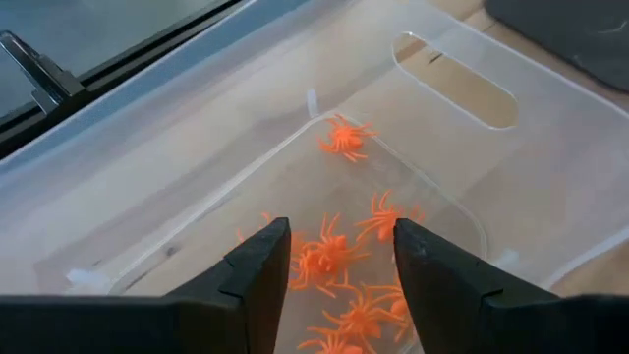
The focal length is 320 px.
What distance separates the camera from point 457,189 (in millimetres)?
170

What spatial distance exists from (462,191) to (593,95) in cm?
10.6

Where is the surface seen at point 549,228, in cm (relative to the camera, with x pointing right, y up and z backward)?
(11.6, -2.4, -15.7)

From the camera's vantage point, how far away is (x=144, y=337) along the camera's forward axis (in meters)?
0.035

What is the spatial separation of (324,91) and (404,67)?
56 millimetres

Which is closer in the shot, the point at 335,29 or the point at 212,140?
the point at 212,140

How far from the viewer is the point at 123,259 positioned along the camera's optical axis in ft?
0.555

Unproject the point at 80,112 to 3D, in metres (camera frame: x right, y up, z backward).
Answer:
(-0.149, 0.042, -0.198)

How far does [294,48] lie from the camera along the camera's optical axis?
226 millimetres

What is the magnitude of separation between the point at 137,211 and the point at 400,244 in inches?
6.02

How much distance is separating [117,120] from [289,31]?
5.29 inches

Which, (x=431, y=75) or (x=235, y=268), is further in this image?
(x=431, y=75)

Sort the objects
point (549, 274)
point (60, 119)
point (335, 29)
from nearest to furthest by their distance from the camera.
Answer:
point (549, 274) → point (60, 119) → point (335, 29)

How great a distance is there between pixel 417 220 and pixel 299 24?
16.8 centimetres

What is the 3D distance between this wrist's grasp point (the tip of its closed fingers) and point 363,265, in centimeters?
5.4

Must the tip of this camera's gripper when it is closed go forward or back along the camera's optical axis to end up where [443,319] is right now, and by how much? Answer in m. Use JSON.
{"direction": "back", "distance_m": 0.036}

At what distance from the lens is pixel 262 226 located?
17.1 cm

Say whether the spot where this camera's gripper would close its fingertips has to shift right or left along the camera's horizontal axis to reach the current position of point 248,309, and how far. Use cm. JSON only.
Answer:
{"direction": "left", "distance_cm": 2.3}

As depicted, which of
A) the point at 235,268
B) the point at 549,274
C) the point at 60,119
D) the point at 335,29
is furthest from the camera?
the point at 335,29

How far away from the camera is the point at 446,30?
0.220 m

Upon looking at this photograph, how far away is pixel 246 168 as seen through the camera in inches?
7.35

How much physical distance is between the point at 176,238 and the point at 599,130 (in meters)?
0.243

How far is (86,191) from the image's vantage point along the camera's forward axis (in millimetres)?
190

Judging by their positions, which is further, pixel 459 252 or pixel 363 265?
pixel 363 265

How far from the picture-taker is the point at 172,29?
8.53 inches

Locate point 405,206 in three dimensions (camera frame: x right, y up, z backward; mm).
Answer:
(47, -14, -168)

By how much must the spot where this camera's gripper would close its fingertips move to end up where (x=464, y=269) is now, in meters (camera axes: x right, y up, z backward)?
(0.022, -0.001, 0.040)
